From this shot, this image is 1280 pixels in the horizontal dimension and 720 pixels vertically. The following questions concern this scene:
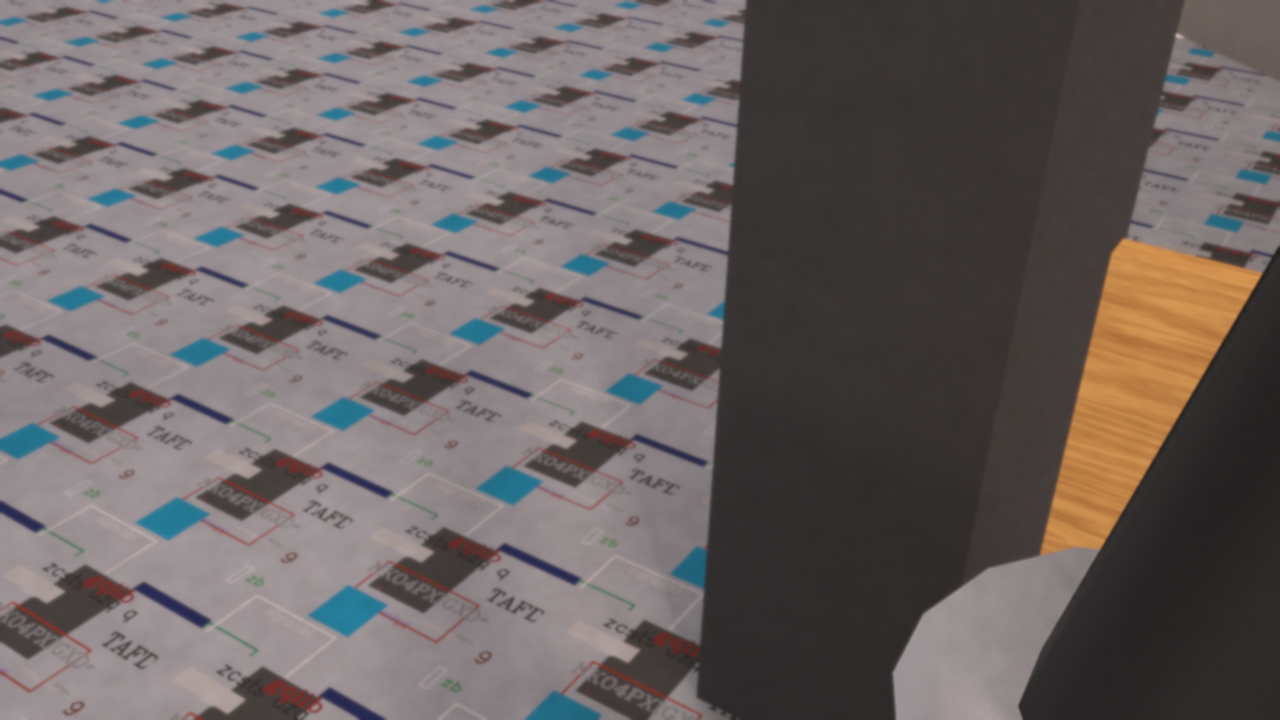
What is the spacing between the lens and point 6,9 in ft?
13.590

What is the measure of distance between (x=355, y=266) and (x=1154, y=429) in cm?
217.7

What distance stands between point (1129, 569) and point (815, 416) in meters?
1.066

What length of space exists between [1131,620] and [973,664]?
0.064 m

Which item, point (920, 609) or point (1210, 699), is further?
point (920, 609)

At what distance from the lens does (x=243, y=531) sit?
1857 millimetres

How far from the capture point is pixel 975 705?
0.952ft

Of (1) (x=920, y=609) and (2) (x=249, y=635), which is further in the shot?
(2) (x=249, y=635)

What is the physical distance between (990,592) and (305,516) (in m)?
1.691

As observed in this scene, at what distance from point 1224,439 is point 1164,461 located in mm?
19

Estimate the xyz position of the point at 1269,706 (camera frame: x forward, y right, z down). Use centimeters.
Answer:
(22.3, 11.0, 6.0)

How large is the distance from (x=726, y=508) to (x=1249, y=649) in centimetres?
121.5

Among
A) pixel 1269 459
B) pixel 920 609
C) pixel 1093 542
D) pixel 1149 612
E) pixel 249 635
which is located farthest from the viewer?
pixel 249 635

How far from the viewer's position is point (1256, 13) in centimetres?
394.5

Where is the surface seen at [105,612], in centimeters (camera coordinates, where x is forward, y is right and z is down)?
(170.0, -71.0, 33.5)

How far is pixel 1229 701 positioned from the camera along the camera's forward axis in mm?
227

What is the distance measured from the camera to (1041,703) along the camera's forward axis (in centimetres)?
26.9

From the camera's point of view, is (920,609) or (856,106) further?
(920,609)

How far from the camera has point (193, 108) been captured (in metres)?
3.391

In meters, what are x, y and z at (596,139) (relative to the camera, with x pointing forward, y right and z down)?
(3.282, -0.111, -0.565)

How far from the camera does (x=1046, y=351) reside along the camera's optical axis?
4.284 feet

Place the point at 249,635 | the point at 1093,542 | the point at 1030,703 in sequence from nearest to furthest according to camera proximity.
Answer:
the point at 1030,703 < the point at 1093,542 < the point at 249,635

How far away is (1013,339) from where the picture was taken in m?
1.160
